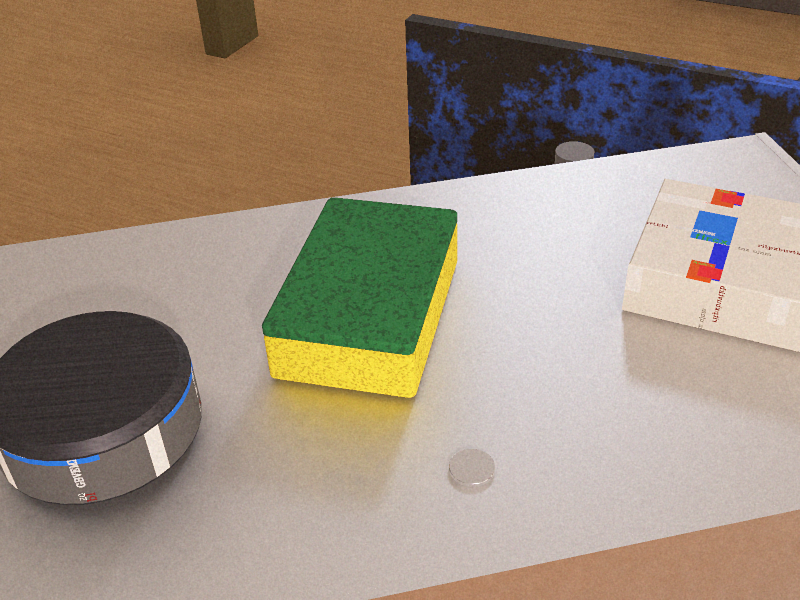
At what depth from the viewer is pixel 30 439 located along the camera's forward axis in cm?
35.2

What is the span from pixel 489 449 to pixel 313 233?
140 mm

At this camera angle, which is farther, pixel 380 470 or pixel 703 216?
pixel 703 216

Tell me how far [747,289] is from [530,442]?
0.399 ft

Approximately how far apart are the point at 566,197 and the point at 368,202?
123mm

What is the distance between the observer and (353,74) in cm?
308.3

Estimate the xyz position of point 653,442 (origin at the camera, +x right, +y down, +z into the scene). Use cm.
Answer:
(10.4, 5.9, 38.6)

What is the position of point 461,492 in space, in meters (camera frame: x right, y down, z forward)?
(0.024, 0.076, 0.370)

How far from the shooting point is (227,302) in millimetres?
467

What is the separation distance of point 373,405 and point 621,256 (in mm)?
162

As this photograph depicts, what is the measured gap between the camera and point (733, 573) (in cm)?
37.7

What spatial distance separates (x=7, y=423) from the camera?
0.36m

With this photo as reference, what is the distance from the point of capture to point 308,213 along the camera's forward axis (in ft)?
1.72

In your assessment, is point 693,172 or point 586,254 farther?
point 693,172

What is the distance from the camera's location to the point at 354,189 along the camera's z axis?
8.351ft

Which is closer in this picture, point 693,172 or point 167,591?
point 167,591

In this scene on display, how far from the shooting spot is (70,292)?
1.566ft
